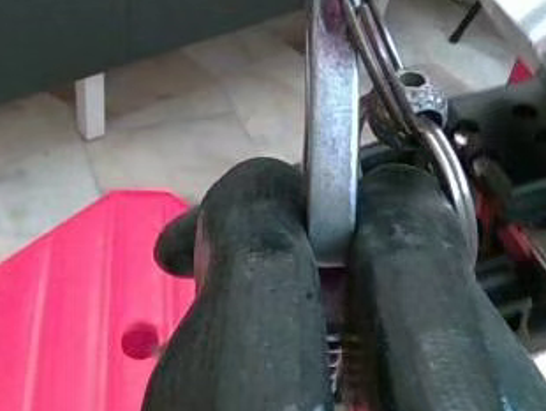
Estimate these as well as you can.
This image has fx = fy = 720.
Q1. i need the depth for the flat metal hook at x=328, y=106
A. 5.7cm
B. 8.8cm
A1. B

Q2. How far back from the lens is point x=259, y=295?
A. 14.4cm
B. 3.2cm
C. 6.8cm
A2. C

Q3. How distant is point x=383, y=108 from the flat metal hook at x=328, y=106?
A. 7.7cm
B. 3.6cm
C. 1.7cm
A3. C

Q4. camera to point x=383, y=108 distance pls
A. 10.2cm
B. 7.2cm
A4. A

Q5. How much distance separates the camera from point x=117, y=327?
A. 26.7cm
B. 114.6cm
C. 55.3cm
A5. C

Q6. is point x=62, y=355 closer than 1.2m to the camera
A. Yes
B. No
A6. A

